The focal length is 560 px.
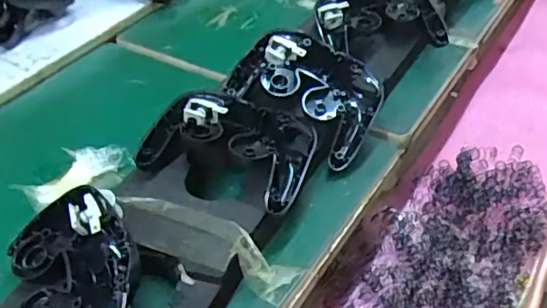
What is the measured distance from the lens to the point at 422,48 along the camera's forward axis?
1.995 ft

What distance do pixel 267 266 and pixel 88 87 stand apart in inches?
12.98

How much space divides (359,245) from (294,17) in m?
0.34

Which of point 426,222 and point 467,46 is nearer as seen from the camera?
point 426,222

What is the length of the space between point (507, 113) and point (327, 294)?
349 millimetres

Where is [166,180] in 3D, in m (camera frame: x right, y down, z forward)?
(-0.089, 0.022, 0.466)

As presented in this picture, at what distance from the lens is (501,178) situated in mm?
613

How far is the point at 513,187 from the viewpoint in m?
0.60

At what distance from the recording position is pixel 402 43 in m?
0.60

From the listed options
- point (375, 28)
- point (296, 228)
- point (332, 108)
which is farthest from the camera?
point (375, 28)

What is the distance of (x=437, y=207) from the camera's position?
1.899 feet

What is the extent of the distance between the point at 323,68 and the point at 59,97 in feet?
0.96

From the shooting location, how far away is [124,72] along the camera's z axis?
0.64 metres

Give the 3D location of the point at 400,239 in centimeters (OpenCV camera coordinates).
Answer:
(12.5, 8.4, 55.5)

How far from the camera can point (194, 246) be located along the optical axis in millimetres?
415

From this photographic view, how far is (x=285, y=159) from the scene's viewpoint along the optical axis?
1.534ft

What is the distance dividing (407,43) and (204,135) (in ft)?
0.86

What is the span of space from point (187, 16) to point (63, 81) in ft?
0.67

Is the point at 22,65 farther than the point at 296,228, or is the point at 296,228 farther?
the point at 22,65

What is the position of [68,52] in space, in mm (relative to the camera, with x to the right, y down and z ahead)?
(-253, -126, 695)

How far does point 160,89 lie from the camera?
632 mm

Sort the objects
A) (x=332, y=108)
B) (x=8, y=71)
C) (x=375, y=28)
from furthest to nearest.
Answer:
(x=8, y=71) > (x=375, y=28) > (x=332, y=108)
